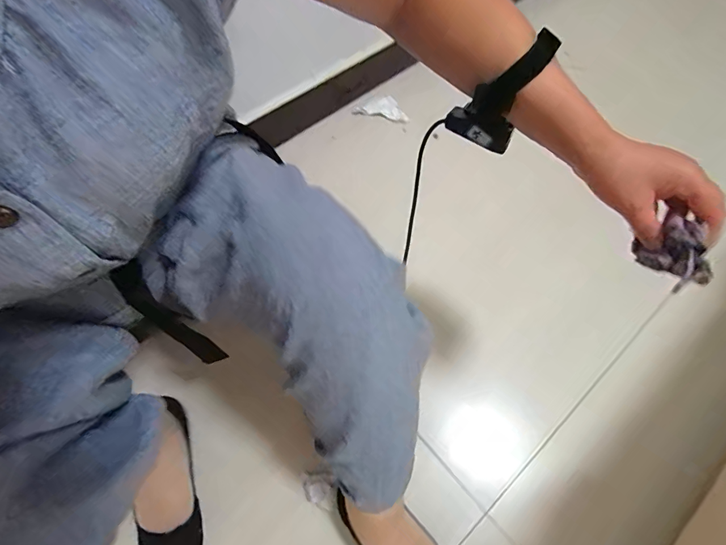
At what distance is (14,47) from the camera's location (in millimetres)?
153

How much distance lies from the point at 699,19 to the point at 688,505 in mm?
982

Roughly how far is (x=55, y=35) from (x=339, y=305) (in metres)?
0.202

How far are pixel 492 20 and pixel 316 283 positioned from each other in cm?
27.0

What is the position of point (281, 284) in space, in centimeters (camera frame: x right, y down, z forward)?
(-5.8, 0.9, 27.8)

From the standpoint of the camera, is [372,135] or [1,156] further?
[372,135]

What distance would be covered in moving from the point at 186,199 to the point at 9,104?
0.659 feet

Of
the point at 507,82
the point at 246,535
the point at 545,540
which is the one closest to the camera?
the point at 507,82

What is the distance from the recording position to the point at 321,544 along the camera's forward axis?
929 mm

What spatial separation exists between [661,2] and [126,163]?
1.186 m

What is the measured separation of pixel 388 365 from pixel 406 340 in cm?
2.6

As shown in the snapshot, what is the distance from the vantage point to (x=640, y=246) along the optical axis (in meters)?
0.363

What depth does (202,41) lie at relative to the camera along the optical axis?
216 millimetres

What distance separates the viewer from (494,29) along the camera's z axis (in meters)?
0.333

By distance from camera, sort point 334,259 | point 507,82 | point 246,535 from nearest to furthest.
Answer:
1. point 334,259
2. point 507,82
3. point 246,535

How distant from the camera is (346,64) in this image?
79.7 cm

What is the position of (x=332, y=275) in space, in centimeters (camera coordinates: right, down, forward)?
(-2.1, 0.2, 27.0)

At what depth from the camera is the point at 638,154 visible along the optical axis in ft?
1.066

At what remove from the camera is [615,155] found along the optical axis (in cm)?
32.9

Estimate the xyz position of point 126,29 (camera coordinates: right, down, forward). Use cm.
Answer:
(-10.9, -11.2, 17.9)

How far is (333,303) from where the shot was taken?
10.91 inches

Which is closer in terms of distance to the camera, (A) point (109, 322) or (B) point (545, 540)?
(A) point (109, 322)

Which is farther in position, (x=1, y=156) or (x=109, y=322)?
(x=109, y=322)
